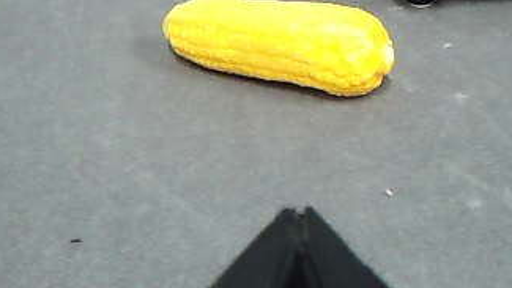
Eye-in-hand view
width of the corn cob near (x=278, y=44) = 4.1 cm
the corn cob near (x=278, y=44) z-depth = 36.3 cm
